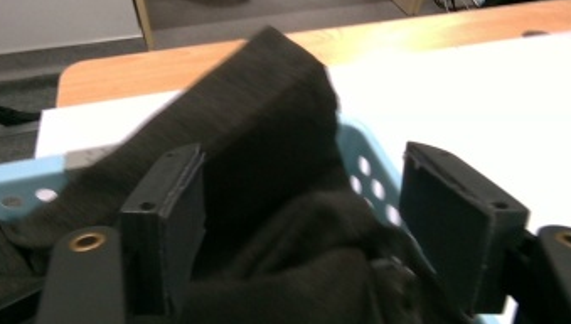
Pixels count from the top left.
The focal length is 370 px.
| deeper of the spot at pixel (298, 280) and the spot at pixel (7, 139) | The spot at pixel (7, 139). |
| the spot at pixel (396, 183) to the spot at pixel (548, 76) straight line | 31 centimetres. |
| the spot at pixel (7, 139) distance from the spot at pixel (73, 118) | 104 centimetres. |
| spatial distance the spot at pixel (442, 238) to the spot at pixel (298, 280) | 7 centimetres. |
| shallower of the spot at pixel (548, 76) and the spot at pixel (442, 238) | The spot at pixel (442, 238). |
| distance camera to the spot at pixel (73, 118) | 29 centimetres. |
